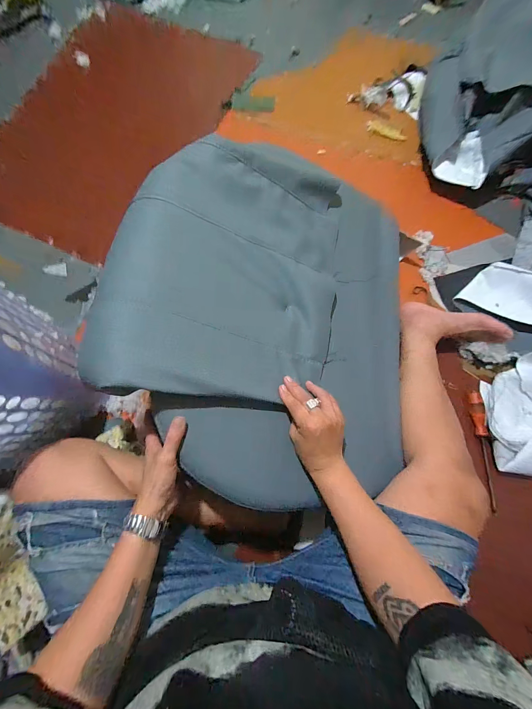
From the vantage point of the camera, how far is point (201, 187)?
51.8 centimetres

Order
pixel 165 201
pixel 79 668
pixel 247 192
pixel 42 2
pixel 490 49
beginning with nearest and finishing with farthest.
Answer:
pixel 79 668 < pixel 165 201 < pixel 247 192 < pixel 490 49 < pixel 42 2

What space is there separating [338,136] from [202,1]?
2.366ft

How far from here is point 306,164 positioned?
59.3 centimetres

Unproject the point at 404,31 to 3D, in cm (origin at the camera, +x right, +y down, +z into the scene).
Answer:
(47.8, -111.3, 101.2)

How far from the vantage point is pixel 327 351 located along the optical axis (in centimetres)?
56.5

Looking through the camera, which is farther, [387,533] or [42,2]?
[42,2]

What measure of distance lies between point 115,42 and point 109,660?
1599mm

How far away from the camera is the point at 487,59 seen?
77.6cm

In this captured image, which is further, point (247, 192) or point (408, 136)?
point (408, 136)

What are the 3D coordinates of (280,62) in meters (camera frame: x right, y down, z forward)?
(0.049, -0.965, 0.970)

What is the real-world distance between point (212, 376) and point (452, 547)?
0.436 m

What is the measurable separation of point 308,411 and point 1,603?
0.638m

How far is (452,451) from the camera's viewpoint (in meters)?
0.515

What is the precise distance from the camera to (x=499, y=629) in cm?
63.2

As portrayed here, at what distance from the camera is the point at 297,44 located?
0.983 meters

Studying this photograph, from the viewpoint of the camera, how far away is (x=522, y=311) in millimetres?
723

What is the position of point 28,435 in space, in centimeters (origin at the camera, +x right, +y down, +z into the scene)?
(-43.9, 15.0, 54.3)

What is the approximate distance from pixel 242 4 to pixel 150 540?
158.4 centimetres

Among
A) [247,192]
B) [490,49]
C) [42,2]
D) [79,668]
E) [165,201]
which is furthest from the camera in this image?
[42,2]

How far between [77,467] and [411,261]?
0.881 m

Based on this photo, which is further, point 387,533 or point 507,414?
point 507,414

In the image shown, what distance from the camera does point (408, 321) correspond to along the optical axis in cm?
72.0
